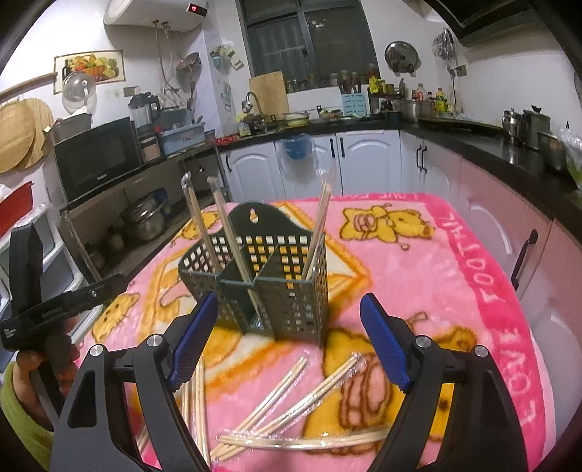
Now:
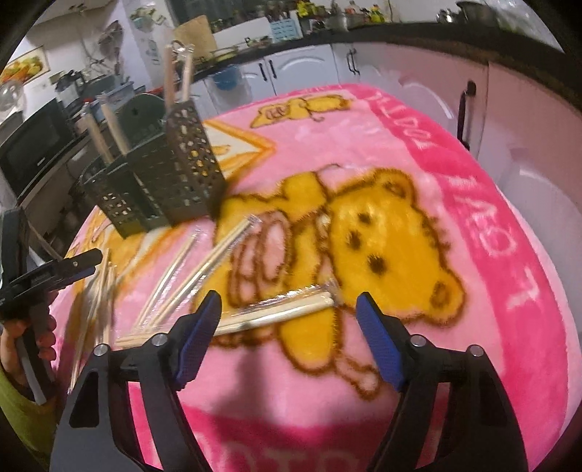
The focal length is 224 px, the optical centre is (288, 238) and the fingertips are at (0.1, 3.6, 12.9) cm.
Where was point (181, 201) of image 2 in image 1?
[295, 327]
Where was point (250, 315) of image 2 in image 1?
[356, 436]
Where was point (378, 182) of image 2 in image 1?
[454, 339]
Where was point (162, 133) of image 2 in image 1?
[304, 282]
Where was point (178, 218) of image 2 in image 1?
[284, 335]
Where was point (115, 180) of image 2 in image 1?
[227, 287]
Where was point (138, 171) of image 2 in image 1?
[262, 294]
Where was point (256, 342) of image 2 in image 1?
[359, 452]
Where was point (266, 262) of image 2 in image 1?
[370, 397]
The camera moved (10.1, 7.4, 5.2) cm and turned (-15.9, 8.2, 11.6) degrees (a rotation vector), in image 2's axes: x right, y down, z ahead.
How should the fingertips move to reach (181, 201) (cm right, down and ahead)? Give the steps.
In image 1: (295, 327)
Lens distortion: too large to triangulate
Depth ≈ 22.0 cm
Right of the camera ≈ -11.6 cm
Down from the camera ≈ -4.0 cm
Offset = (right, down, depth) - fingertips = (-11.6, -4.0, 22.0) - (0.1, 3.6, 12.9) = (-11.7, -7.6, 9.1) cm
Between the fingers? no
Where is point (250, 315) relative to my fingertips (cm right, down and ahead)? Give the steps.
In image 1: (356, 436)
Lens distortion: too large to triangulate
Depth ≈ 14.2 cm
Right of the camera ≈ -2.6 cm
Down from the camera ≈ 5.2 cm
Offset = (right, down, depth) - fingertips = (-2.6, 5.2, 14.2) - (0.1, 3.6, 12.9) = (-2.7, 1.6, 1.3) cm
Between the fingers? maybe
